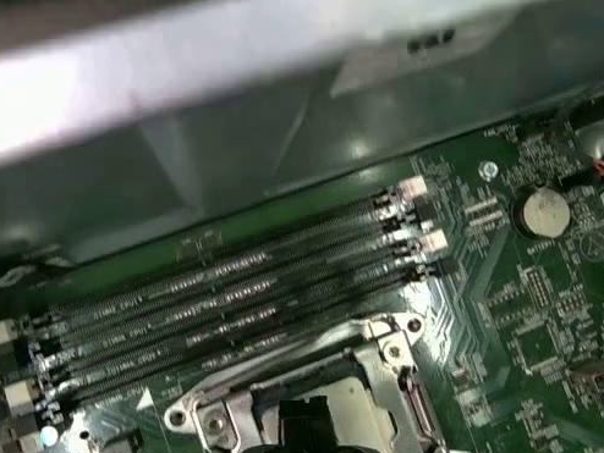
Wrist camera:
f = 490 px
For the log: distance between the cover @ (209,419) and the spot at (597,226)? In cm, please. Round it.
17
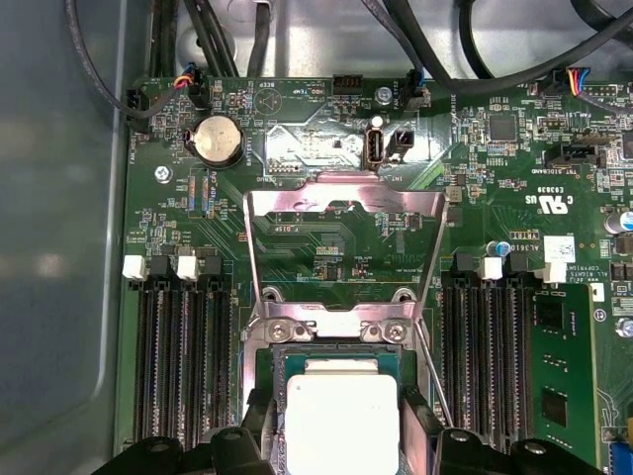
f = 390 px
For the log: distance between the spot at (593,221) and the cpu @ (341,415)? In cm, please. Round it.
13
